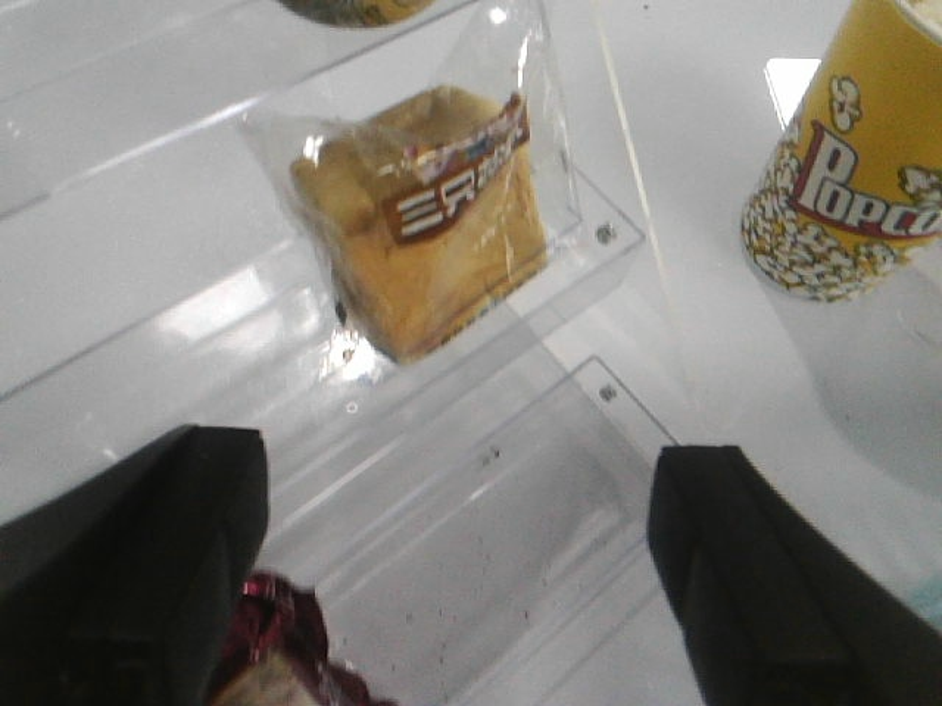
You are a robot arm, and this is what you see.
### If the camera's axes are x right, y up, z backward, what are the coordinates of the popcorn cup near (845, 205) relative to the camera, in centimetres?
18.2, 5.6, -35.6

### Compute the position of the bread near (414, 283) relative to the camera in centimetres. Axis convention: x right, y up, z backward.
-1.9, 1.2, -23.7

